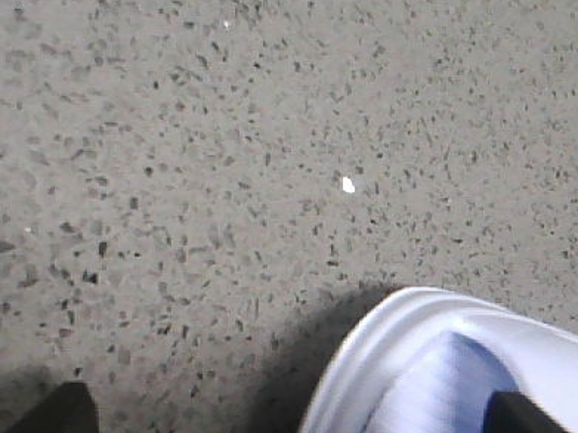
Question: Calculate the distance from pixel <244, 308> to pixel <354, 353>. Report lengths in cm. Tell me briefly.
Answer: They're about 2.8 centimetres apart.

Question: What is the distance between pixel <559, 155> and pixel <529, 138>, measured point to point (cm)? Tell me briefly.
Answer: Roughly 1.6 centimetres in a straight line.

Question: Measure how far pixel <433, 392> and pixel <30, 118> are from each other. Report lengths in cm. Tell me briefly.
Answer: Approximately 10.6 centimetres.

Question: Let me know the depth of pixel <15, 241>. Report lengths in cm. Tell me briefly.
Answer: It's 13.6 centimetres away.

